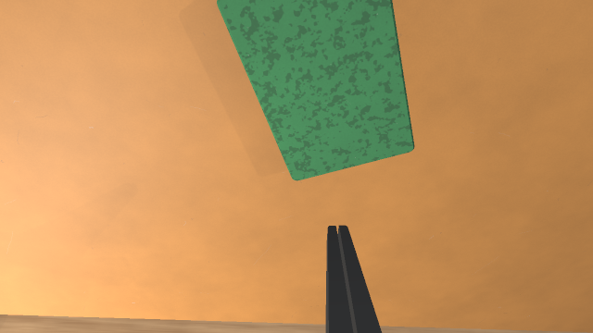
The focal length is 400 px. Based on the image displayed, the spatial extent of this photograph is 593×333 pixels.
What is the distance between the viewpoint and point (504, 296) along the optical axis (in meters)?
0.386

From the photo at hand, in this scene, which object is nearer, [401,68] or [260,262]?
[401,68]

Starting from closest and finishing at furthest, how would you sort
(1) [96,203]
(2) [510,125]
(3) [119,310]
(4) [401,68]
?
(4) [401,68]
(2) [510,125]
(1) [96,203]
(3) [119,310]

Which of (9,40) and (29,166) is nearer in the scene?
(9,40)

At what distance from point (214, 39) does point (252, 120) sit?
0.055 metres

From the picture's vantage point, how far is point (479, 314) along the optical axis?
0.407 m

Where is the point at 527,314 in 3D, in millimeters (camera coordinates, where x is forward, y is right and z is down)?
(410, 236, 152)

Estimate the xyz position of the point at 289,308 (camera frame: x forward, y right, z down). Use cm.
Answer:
(38.6, -0.7, 13.7)

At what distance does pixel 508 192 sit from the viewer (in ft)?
0.972

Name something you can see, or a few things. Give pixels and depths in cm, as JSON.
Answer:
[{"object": "sponge", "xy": [324, 79], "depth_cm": 19.7}]

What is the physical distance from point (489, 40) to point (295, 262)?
22.0cm

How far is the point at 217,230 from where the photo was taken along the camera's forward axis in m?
0.312

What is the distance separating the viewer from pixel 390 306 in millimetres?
391

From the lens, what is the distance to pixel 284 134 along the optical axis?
21.7cm

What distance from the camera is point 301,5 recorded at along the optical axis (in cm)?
17.4

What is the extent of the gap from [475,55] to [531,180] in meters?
0.119

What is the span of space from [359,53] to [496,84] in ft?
0.333

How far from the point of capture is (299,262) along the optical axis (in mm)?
341
